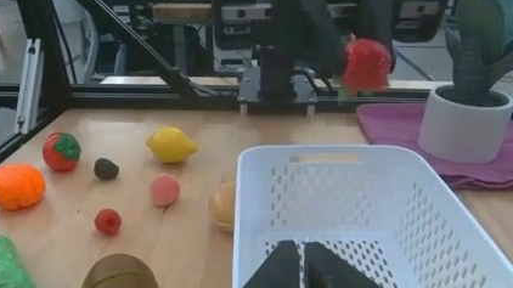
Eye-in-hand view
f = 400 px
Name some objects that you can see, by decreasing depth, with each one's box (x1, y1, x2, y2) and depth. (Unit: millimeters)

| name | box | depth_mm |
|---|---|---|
| yellow lemon | [146, 126, 198, 164] | 480 |
| red strawberry | [43, 132, 81, 171] | 461 |
| small red berry | [95, 209, 122, 236] | 372 |
| red strawberry | [343, 39, 391, 92] | 259 |

